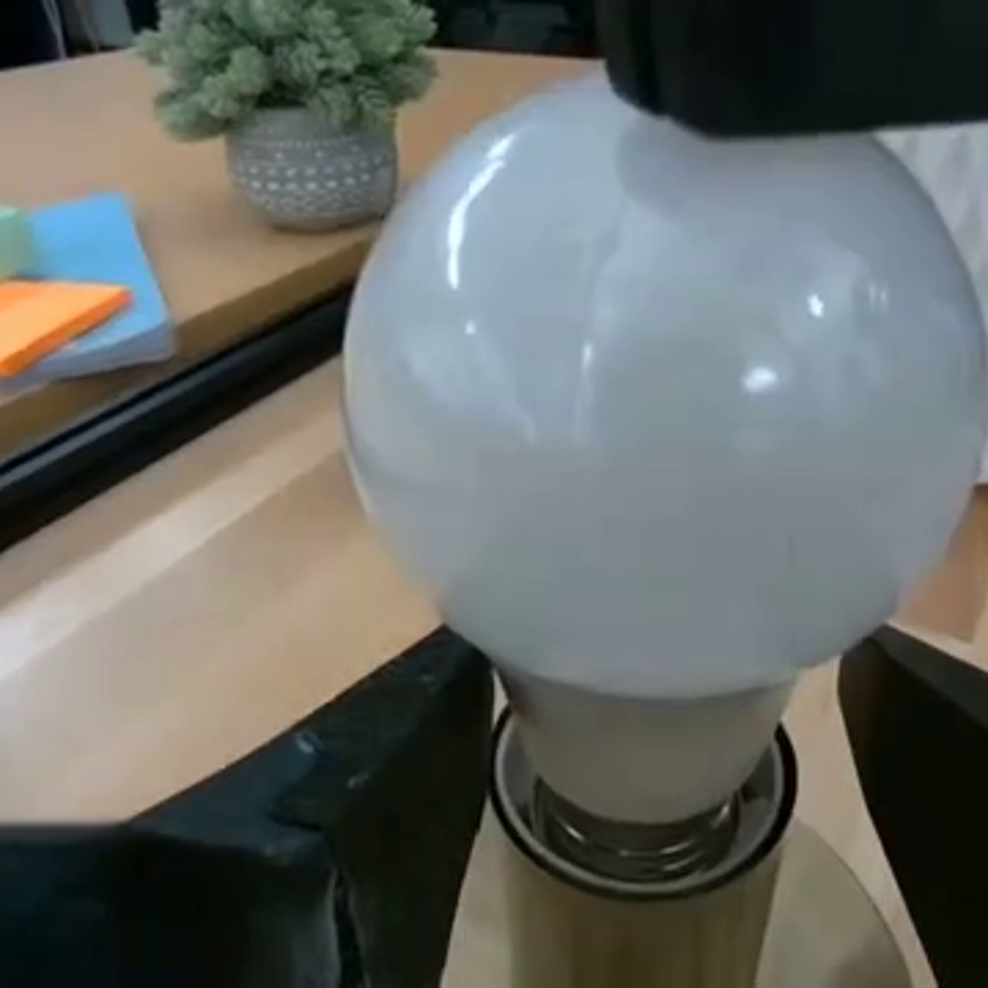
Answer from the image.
toward the lightbulb, the camera-relative depth direction for the socket: closer
Sliding the lightbulb over to the socket would move it in the image in this vertical direction: down.
To be in the horizontal centre of the wrist-camera image, the lightbulb would need to be nudged to the left.
